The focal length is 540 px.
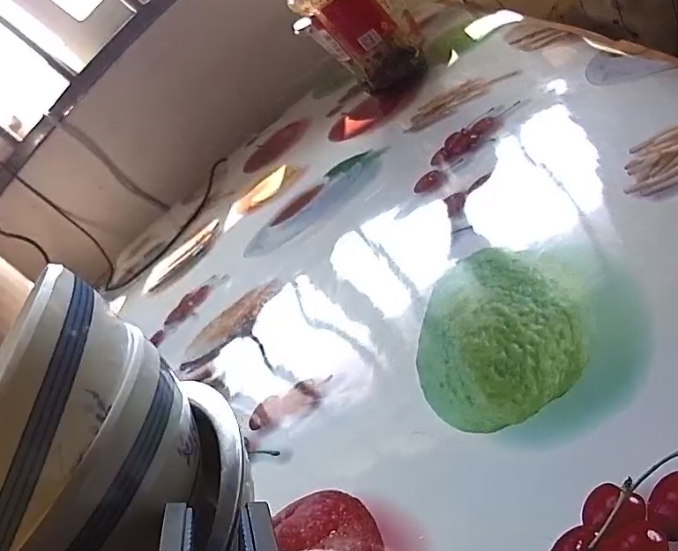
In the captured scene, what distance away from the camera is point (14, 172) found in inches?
27.43

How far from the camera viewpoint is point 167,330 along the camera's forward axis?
401mm

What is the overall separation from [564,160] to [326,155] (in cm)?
24.6

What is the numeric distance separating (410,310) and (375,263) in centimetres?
5.2

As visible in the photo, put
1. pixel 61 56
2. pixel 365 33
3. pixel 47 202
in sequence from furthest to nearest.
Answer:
pixel 47 202, pixel 61 56, pixel 365 33

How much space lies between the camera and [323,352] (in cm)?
25.6

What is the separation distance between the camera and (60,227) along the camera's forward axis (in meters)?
0.74

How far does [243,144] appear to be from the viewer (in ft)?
2.27

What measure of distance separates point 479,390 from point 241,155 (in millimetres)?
535

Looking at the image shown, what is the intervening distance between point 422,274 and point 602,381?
11.1 cm

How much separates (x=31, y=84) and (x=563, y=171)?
718 mm

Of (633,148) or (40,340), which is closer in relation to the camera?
(40,340)

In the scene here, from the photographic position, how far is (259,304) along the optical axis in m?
0.33

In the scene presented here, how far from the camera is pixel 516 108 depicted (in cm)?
29.8

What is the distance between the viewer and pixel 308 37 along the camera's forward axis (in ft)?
2.12

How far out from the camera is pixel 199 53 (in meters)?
0.65

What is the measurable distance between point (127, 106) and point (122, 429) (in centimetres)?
67.5

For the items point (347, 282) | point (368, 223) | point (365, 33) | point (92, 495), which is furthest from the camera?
point (365, 33)

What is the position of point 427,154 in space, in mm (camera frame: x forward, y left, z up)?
(330, -57, 75)

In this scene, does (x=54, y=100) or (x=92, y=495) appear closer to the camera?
(x=92, y=495)

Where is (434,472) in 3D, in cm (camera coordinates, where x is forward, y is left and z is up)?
(16.8, -3.3, -6.2)

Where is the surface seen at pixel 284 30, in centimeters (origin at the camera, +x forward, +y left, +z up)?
(64.3, 5.2, 31.4)

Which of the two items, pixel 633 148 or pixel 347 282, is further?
pixel 347 282
